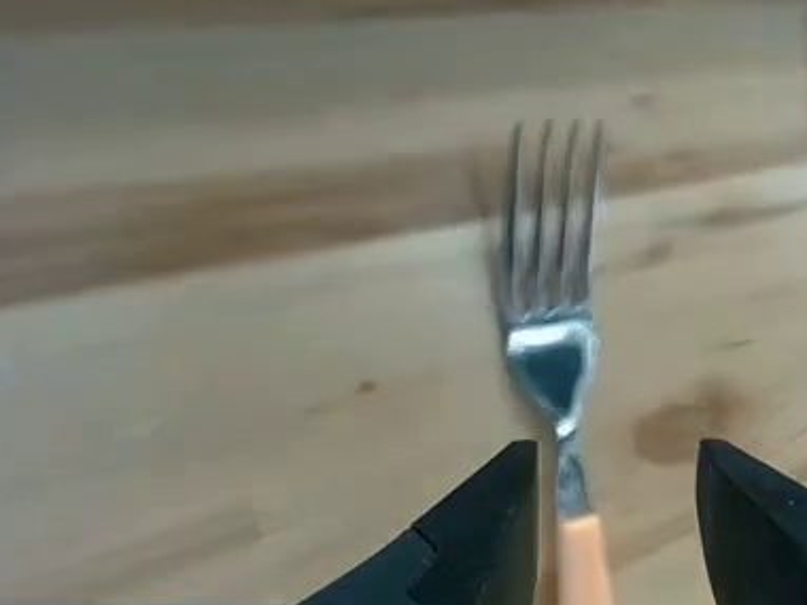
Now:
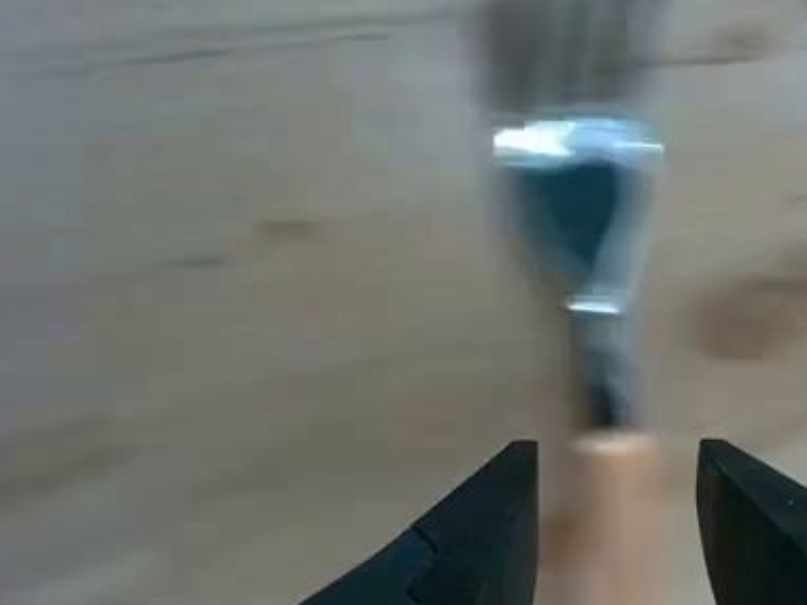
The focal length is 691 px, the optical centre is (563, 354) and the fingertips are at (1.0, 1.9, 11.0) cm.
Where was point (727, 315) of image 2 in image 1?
[657, 432]
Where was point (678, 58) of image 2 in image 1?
[616, 267]
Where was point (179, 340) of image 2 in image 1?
[299, 458]
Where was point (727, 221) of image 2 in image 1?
[654, 368]
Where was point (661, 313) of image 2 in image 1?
[607, 434]
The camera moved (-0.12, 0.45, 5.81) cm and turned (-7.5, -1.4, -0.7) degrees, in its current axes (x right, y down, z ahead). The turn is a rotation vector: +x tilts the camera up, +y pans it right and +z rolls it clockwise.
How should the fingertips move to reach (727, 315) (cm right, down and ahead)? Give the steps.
Same point in image 1: (657, 432)
Lens distortion: small
Without the rotation = (657, 432) rotated by (7.5, 1.4, 0.7) degrees = (673, 343)
Parallax in x = 673 - 727 = -54 px
Pixels from centre = 673 - 563 = 110 px
Depth = (focal length * move right - pixels from centre * move ahead) / parallax = (691 * (-0.12) - 110 * 5.81) / (-54) = (-82.92 - 639.1) / (-54) = -722.02 / (-54) = 13.4 cm
Right of the camera = (x - centre x) * depth / focal length = (727 - 563) * 13.4 / 691 = 3.2 cm
Down from the camera = (y - centre y) * depth / focal length = (315 - 354) * 13.4 / 691 = -0.8 cm
From the fingertips = (right, down, depth) - fingertips = (3.2, -0.8, 13.4) - (1.0, 1.9, 11.0) = (2.2, -2.7, 2.4) cm
Between the fingers? no
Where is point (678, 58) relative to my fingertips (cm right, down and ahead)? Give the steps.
Same point in image 1: (616, 267)
Lens distortion: small
Without the rotation = (616, 267) rotated by (7.5, 1.4, 0.7) degrees = (636, 174)
Parallax in y = 174 - 58 = 116 px
Pixels from centre = 174 - 354 = -180 px
Depth = (focal length * move down - pixels from centre * move ahead) / parallax = (691 * 0.45 - (-180) * 5.81) / 116 = (310.95 - (-1045.8)) / 116 = 1356.75 / 116 = 11.7 cm
Right of the camera = (x - centre x) * depth / focal length = (678 - 563) * 11.7 / 691 = 1.9 cm
Down from the camera = (y - centre y) * depth / focal length = (58 - 354) * 11.7 / 691 = -5.0 cm
From the fingertips = (right, down, depth) - fingertips = (1.9, -5.0, 11.7) - (1.0, 1.9, 11.0) = (0.9, -6.9, 0.7) cm
Between the fingers? no
